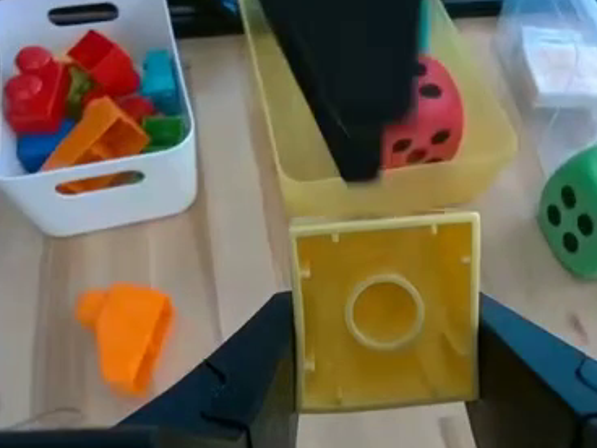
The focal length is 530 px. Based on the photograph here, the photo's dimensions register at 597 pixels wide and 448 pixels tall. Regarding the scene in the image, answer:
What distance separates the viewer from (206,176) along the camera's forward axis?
450 millimetres

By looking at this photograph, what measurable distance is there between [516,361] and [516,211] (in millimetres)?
395

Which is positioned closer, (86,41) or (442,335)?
(442,335)

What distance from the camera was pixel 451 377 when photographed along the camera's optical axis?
0.087 metres

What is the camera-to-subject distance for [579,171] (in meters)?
0.366

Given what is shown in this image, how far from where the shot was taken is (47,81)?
42.4cm

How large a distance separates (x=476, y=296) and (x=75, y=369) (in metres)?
0.334

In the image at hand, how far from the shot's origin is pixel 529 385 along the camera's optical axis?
0.069m

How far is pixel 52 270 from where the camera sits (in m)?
0.398

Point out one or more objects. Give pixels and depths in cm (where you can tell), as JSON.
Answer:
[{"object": "red die", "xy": [422, 106]}, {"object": "yellow block", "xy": [386, 309], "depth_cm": 8.6}]

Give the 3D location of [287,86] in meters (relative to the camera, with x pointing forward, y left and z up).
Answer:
(0.512, 0.009, 0.131)

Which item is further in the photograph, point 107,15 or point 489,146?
point 107,15

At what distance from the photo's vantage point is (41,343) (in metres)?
0.367

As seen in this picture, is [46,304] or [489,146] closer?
[46,304]

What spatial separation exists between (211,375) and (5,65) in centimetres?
48.3

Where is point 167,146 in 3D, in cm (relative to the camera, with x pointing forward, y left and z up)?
(41.6, 9.9, 5.9)

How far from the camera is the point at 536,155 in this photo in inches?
18.68

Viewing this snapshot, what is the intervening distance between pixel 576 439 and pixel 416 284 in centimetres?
3.4
